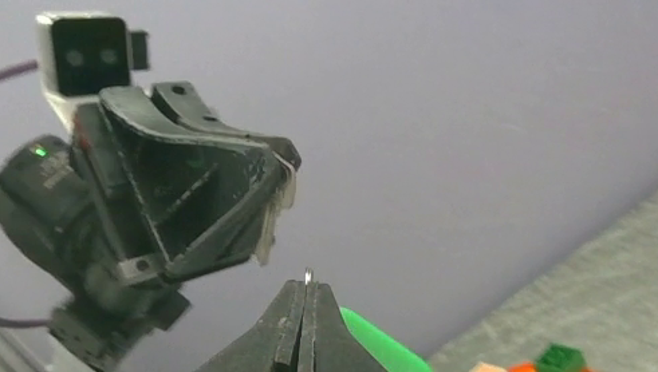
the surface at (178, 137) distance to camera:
10in
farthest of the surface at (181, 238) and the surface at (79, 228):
the surface at (79, 228)
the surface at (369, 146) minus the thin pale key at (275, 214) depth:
18in
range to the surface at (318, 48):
27in
